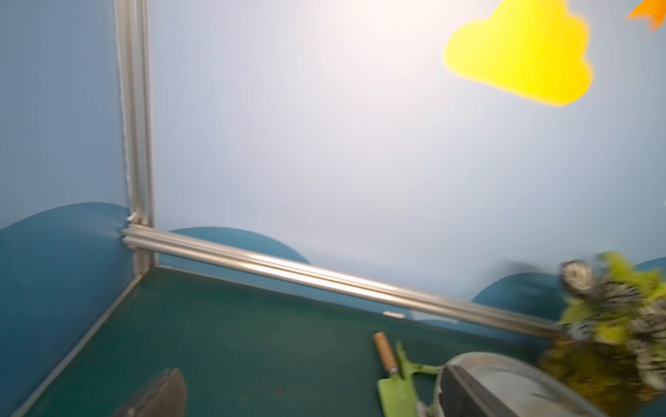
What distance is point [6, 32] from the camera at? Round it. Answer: 22 cm
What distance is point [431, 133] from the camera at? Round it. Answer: 48 cm
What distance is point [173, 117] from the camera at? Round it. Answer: 45 cm
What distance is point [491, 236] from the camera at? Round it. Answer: 59 cm
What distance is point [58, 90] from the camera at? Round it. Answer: 29 cm
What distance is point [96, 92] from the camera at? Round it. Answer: 35 cm
